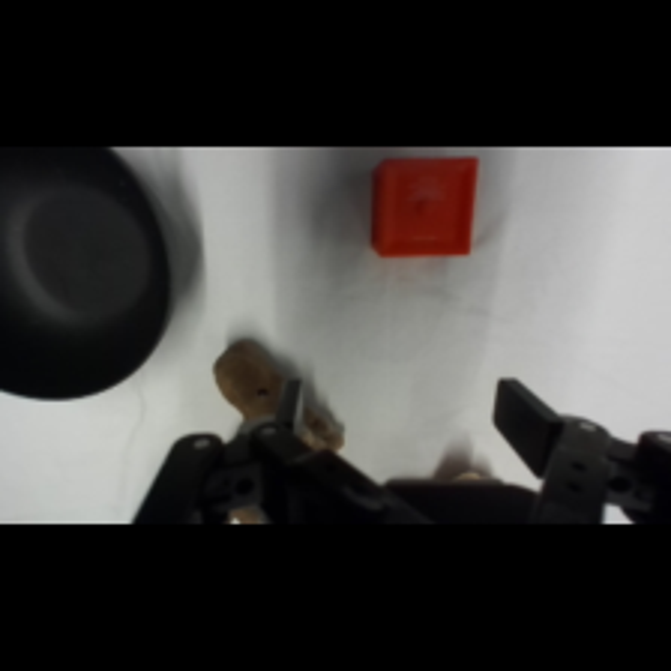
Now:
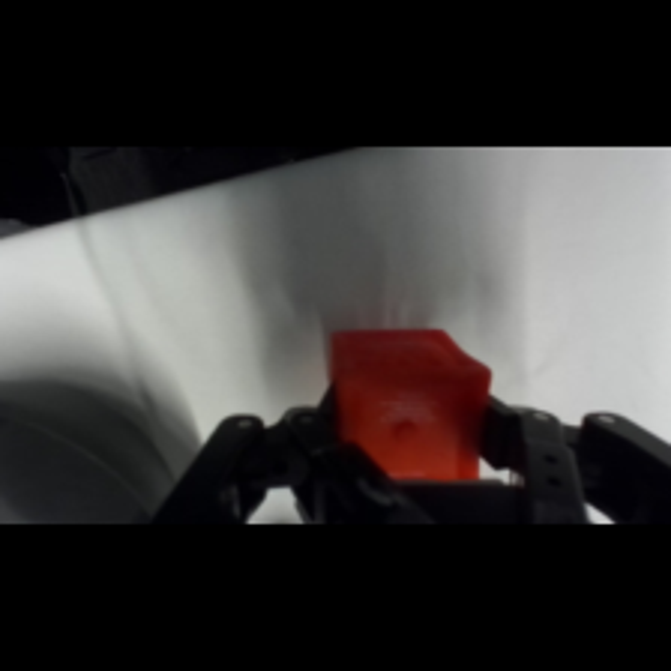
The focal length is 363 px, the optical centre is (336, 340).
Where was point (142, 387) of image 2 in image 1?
[168, 183]
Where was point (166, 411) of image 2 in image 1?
[182, 209]
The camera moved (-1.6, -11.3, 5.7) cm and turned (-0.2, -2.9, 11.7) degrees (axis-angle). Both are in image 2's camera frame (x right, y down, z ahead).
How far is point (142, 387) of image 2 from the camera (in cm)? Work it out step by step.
In image 1: (168, 183)
Lens distortion: small
With the camera's turn undone = (168, 183) rotated by (0.2, 2.9, -11.7) degrees = (162, 220)
Parallax in y = 220 - 387 = -167 px
Pixels from centre = 220 - 340 = -120 px
Depth = (focal length * move down - pixels from centre * move ahead) / parallax = (363 * (-11.3) - (-120) * 5.7) / (-167) = (-4101.9 - (-684)) / (-167) = -3417.9 / (-167) = 20.5 cm
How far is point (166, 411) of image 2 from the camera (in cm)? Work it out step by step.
In image 1: (182, 209)
Lens distortion: small
With the camera's turn undone = (182, 209) rotated by (0.2, 2.9, -11.7) degrees = (180, 242)
Parallax in y = 242 - 411 = -169 px
Pixels from centre = 242 - 340 = -98 px
Depth = (focal length * move down - pixels from centre * move ahead) / parallax = (363 * (-11.3) - (-98) * 5.7) / (-169) = (-4101.9 - (-558.6)) / (-169) = -3543.3 / (-169) = 21.0 cm
